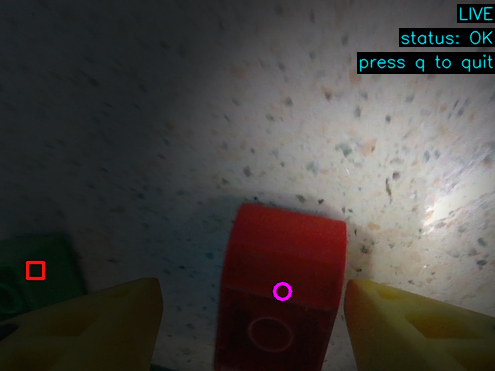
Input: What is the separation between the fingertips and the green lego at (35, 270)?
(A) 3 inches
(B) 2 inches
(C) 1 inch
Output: A
